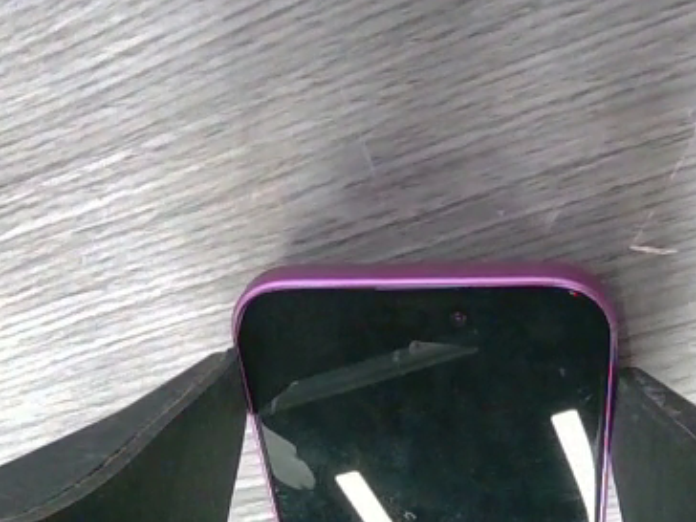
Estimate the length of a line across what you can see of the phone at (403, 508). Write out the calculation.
Real size ≈ 6.8 cm
Edges: (274, 508), (601, 508)
Apparent size = 601 - 274 = 327 px
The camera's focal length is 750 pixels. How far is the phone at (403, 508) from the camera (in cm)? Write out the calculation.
Depth = focal length × real size / apparent size = 750 × 6.8 / 327 = 15.6 cm
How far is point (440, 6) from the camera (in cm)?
12.5
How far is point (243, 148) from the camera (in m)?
0.14
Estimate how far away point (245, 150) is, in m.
0.14
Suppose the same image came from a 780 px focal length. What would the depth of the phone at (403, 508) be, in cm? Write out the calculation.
Depth = focal length × real size / apparent size = 780 × 6.8 / 327 = 16.2 cm
